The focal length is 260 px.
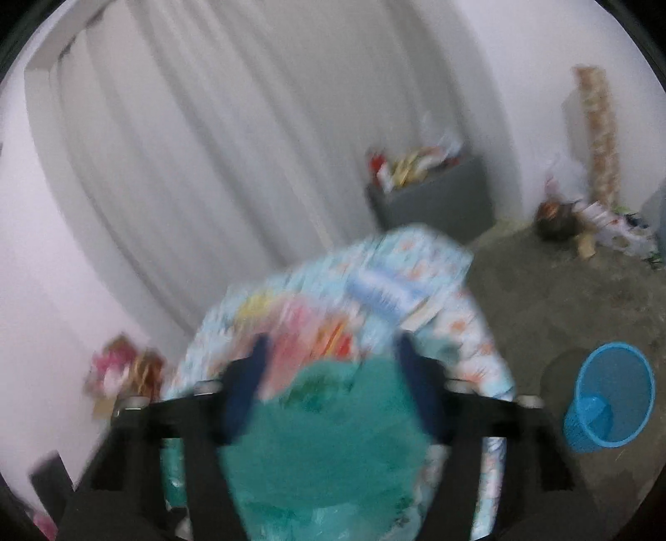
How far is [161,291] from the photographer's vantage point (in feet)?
4.299

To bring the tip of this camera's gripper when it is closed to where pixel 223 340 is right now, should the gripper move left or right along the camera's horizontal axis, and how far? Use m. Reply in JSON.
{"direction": "left", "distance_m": 0.251}

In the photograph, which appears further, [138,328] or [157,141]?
[138,328]

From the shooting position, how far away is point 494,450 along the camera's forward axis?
16.8 centimetres

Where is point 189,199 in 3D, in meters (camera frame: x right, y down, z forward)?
(-0.713, -0.385, 1.125)

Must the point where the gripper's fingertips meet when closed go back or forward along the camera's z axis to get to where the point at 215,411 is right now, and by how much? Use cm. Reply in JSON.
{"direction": "back", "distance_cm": 6.3}

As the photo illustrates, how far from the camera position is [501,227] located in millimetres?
1134

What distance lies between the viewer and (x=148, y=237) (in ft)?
3.787

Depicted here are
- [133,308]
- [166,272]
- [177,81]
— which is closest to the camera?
[177,81]

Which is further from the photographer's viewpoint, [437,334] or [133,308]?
[133,308]

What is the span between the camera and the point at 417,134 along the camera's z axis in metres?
1.175

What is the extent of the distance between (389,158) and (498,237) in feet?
2.283

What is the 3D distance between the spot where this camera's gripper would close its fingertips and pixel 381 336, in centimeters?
25.3

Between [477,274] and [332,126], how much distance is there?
3.044ft

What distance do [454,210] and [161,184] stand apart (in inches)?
57.13

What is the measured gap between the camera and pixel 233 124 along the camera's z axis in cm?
94.5

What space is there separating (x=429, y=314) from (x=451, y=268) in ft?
0.368

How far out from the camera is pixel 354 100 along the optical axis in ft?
3.441

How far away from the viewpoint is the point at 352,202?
121.2cm

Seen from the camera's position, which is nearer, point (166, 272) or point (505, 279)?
point (505, 279)

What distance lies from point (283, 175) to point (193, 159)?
473 mm

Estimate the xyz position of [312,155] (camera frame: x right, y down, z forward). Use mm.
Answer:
(-77, -549, 1079)

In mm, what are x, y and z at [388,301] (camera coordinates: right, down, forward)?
(98, 44, 420)

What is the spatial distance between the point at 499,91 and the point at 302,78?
0.887 meters

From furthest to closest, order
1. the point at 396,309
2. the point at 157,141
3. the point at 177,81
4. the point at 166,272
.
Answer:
1. the point at 166,272
2. the point at 157,141
3. the point at 177,81
4. the point at 396,309

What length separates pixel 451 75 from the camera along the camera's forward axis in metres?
0.913

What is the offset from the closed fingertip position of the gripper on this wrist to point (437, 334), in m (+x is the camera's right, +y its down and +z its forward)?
(0.148, 0.045, 0.198)
